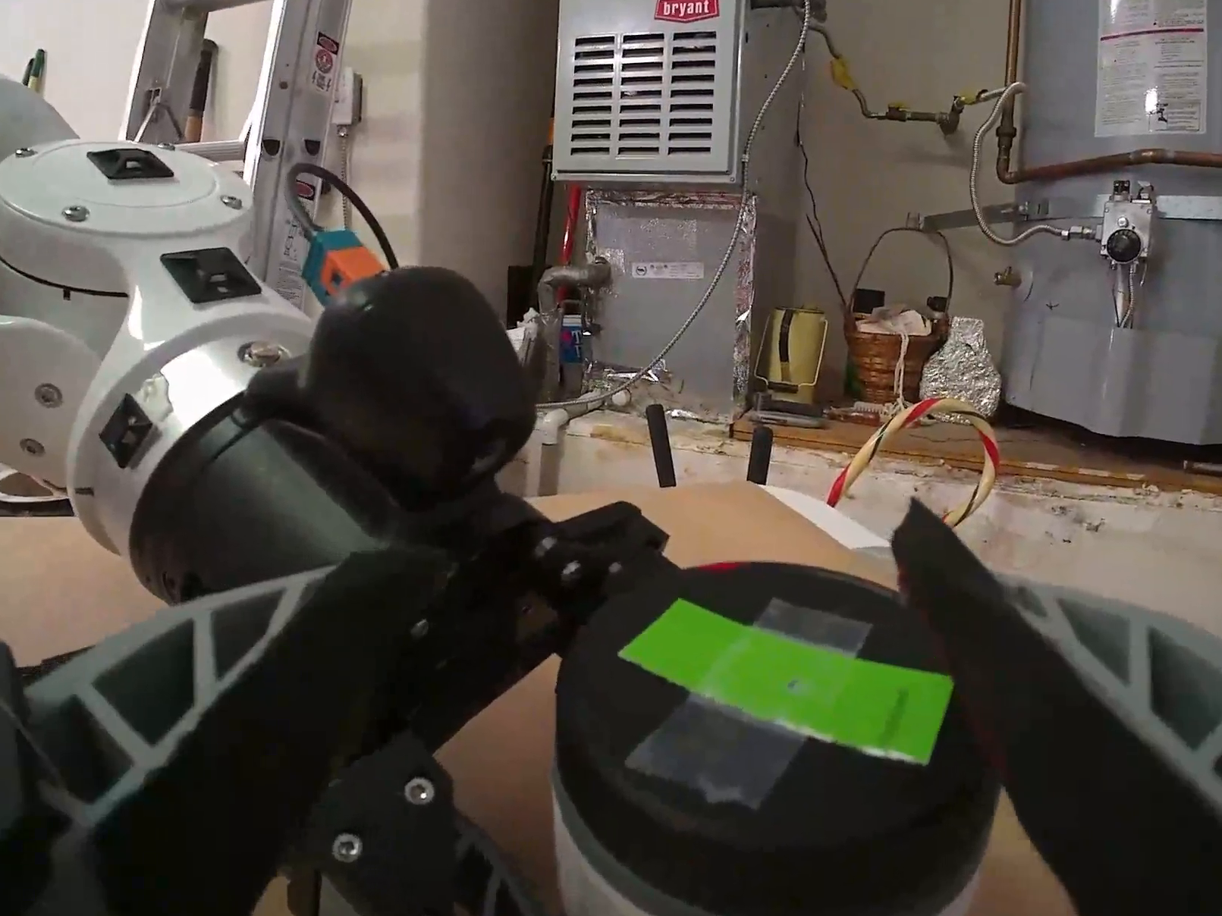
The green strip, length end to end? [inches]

Roughly 2.0 in at its longest.

